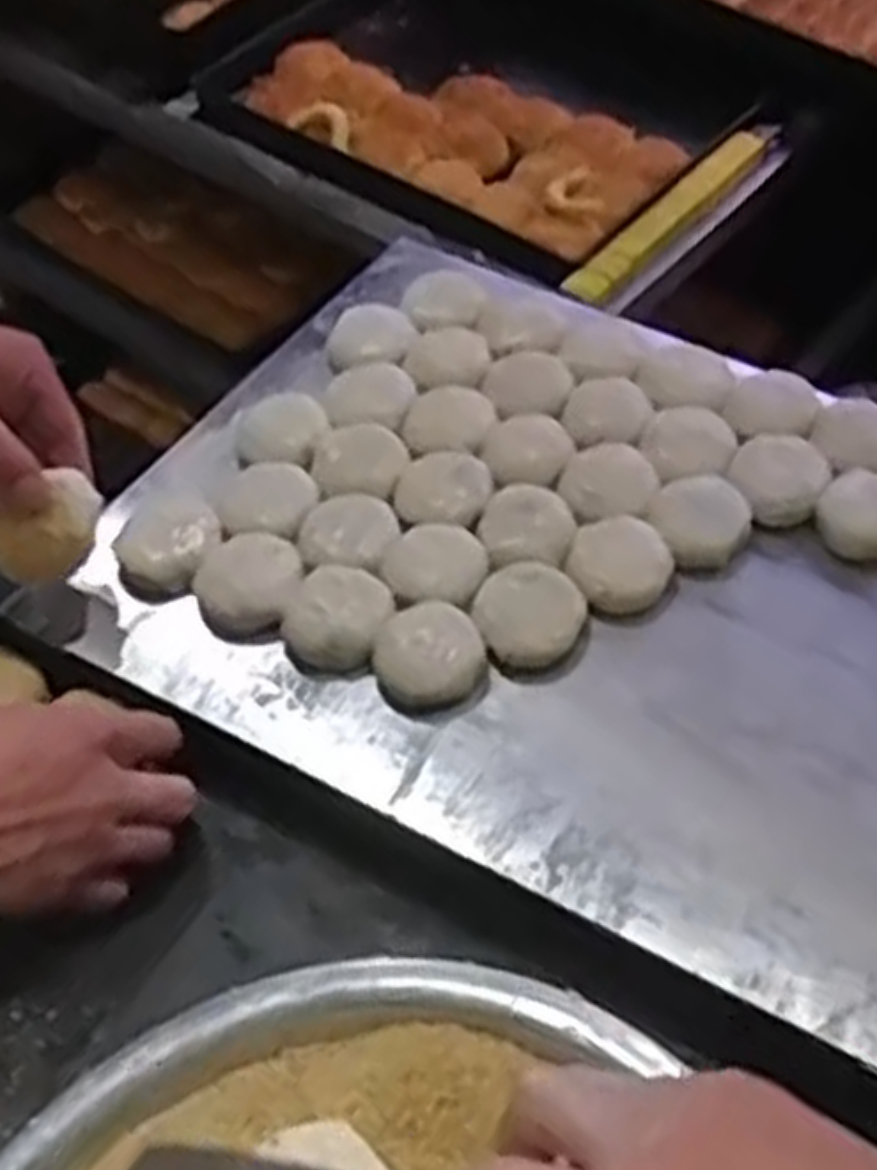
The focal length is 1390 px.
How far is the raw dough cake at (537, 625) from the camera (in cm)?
77.3
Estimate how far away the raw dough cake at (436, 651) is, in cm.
75.7
